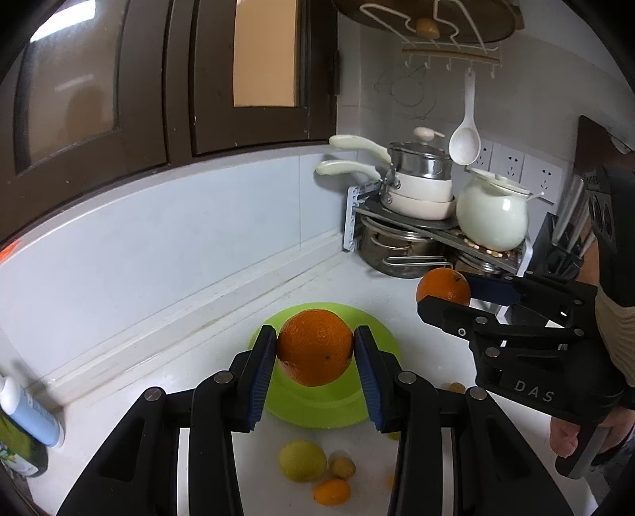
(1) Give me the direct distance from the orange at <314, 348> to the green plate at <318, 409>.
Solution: Approx. 8.3 inches.
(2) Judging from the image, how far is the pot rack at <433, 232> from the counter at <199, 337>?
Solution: Approx. 18.2 inches.
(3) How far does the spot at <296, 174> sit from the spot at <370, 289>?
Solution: Approx. 10.5 inches.
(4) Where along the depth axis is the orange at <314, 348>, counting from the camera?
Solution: Approx. 4.1 inches.
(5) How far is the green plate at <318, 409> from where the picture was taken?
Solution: Approx. 10.4 inches.
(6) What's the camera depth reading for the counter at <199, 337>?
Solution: Approx. 14.3 inches.
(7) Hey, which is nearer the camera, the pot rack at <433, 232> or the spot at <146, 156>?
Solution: The spot at <146, 156>.
